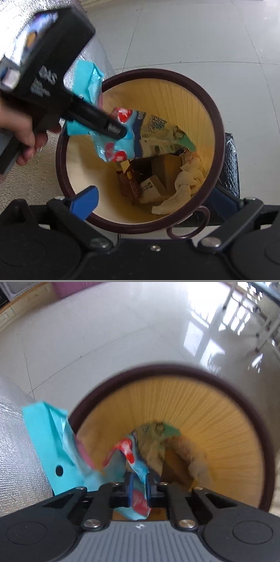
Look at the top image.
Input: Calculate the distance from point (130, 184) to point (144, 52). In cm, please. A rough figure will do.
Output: 93 centimeters.
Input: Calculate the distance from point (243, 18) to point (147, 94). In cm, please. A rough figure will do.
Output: 129 centimeters.
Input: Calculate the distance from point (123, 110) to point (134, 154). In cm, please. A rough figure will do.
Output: 8 centimeters.
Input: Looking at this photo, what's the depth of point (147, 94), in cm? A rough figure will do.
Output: 33 centimeters.
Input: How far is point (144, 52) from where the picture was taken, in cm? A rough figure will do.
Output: 109 centimeters.
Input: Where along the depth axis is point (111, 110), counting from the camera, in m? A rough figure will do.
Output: 0.34 meters.
